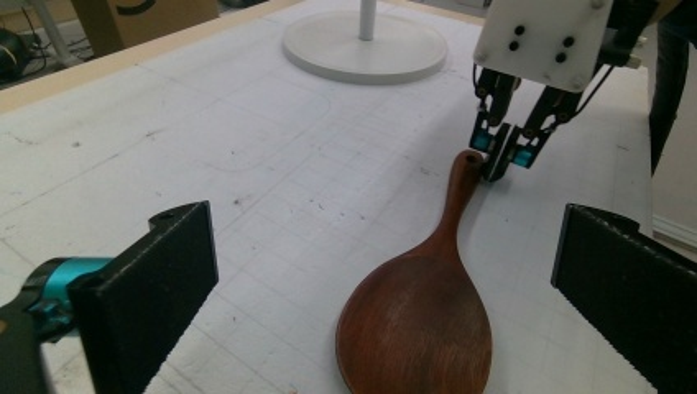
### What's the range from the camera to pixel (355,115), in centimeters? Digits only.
34.5

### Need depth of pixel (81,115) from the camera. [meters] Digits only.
0.315

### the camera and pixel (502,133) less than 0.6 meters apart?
yes

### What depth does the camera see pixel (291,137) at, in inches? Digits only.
12.3

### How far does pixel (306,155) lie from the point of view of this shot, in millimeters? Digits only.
294

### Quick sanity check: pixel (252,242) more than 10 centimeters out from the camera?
yes

